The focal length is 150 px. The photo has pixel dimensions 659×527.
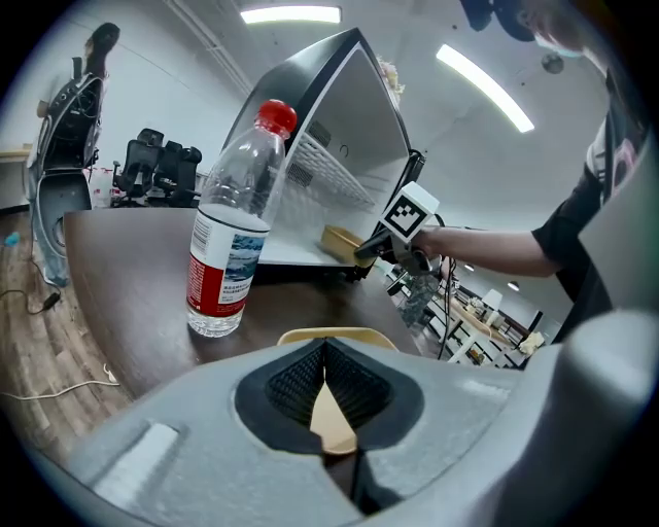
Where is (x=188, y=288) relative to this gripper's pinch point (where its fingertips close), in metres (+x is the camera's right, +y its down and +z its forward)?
(-0.134, -0.028, 0.004)

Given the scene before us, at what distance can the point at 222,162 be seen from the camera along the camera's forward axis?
0.293 feet

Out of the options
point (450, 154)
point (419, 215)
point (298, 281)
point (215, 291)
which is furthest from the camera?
point (450, 154)

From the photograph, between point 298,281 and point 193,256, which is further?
point 298,281

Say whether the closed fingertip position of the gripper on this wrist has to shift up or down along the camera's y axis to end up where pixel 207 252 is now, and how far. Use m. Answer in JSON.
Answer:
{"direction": "up", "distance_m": 0.059}

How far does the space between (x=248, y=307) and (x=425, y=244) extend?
12.47 inches

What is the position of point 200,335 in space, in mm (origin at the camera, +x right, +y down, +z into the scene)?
(-133, 79, 128)

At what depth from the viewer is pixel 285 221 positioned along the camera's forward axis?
481mm

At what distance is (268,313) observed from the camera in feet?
0.70

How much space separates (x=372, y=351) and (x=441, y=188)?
486.1cm

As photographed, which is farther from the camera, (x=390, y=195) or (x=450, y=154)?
(x=450, y=154)

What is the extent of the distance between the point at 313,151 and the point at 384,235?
214 mm

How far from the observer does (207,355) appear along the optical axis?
0.375ft

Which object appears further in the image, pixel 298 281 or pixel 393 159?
pixel 393 159

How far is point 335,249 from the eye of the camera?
0.41 m

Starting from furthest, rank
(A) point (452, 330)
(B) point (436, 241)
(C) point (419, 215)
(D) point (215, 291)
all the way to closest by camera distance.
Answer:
(A) point (452, 330) > (B) point (436, 241) > (C) point (419, 215) > (D) point (215, 291)

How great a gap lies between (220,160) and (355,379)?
0.17m

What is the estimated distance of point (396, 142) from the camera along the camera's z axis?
374 mm

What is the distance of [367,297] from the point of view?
452 mm

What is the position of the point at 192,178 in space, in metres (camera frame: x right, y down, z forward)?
(-1.608, -0.984, 1.382)

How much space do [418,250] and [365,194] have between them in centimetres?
24.1

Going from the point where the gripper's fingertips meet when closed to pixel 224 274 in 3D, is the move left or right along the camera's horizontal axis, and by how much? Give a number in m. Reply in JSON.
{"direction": "left", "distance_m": 0.089}

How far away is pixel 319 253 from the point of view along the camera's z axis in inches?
17.02

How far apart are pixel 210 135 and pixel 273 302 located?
378.2cm

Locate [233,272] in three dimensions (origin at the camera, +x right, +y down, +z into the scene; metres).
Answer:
(-0.076, 0.009, 0.115)

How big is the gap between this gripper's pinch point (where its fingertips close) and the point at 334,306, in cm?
21.8

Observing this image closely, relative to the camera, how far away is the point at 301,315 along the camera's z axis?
24.6 cm
